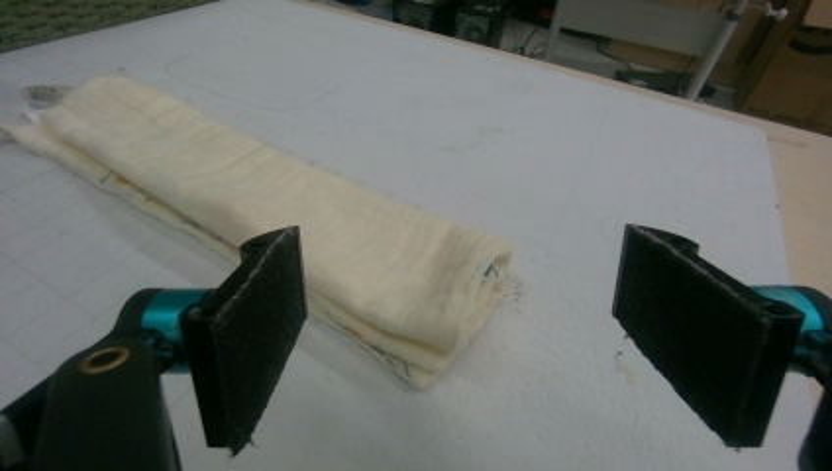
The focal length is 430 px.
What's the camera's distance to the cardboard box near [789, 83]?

~69.0 inches

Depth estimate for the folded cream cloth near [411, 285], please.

~7.2 inches

